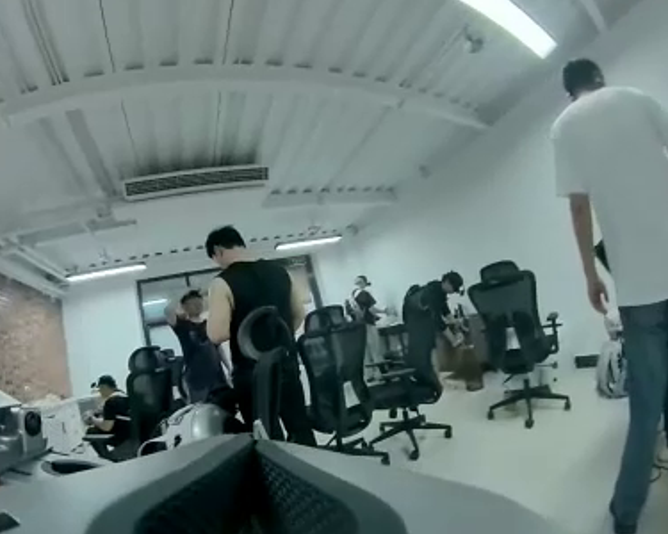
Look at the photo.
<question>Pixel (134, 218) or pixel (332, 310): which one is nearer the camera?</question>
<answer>pixel (332, 310)</answer>
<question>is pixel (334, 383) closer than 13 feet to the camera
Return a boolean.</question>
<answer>true</answer>
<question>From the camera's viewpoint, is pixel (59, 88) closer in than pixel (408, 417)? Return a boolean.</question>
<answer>true</answer>
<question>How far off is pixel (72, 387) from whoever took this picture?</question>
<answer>8 feet</answer>
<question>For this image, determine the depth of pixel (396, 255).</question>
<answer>15 feet</answer>
